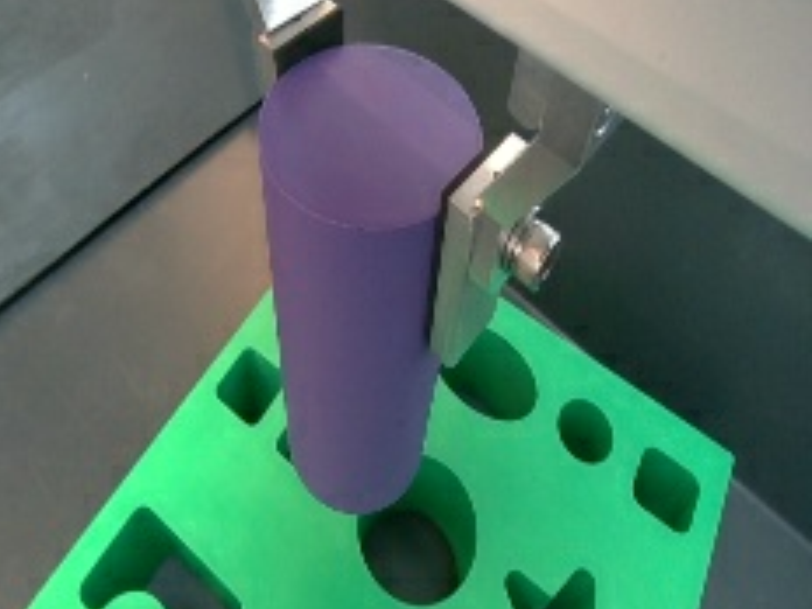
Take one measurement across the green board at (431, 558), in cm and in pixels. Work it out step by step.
True size ≈ 27.1 cm
Opposite edges: (78, 543), (704, 570)
Size in the image = √((704 - 78)² + (570 - 543)²) = 627 px
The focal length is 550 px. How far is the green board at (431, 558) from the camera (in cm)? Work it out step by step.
Depth = focal length × true size / size in the image = 550 × 27.1 / 627 = 23.8 cm
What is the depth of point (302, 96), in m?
0.125
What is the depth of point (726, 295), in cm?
28.1
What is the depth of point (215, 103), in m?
0.420
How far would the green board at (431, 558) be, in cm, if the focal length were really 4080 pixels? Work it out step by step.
Depth = focal length × true size / size in the image = 4080 × 27.1 / 627 = 176.3 cm
